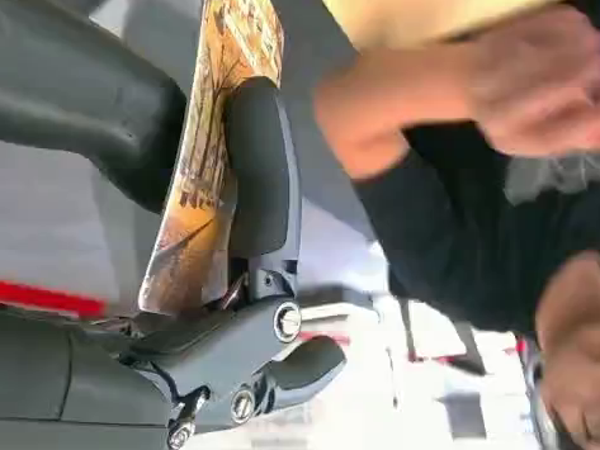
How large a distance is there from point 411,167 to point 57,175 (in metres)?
2.178

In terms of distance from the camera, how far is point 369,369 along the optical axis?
4.800 meters

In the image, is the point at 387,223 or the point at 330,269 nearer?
the point at 387,223

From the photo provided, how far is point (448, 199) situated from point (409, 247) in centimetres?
8.1

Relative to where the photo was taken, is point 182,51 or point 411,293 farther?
point 182,51

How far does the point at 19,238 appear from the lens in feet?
10.546

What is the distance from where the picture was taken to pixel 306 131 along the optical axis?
7.595ft

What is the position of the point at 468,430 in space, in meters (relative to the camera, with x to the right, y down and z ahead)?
(1.415, 1.750, 4.904)

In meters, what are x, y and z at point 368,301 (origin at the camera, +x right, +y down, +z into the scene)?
(0.608, 0.696, 5.167)

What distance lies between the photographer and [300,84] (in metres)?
1.970

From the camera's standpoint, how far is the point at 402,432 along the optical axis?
15.638 ft

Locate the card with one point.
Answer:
[212,146]

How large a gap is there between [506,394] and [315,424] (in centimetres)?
167.1

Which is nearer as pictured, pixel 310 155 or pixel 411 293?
pixel 411 293

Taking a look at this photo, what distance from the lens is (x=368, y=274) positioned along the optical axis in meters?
4.838

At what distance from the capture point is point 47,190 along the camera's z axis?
2.611m

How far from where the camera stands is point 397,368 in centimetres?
505.2

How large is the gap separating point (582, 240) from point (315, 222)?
105.81 inches
